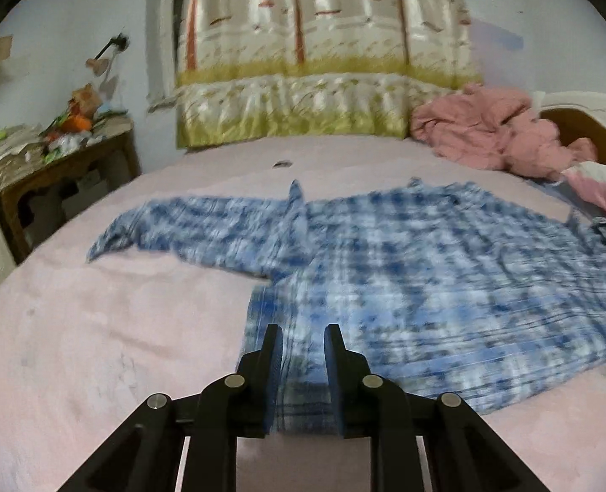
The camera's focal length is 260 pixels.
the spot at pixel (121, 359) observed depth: 18.3cm
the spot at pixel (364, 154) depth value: 83.6cm
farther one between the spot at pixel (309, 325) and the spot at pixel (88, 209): The spot at pixel (88, 209)
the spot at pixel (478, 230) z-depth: 36.8cm
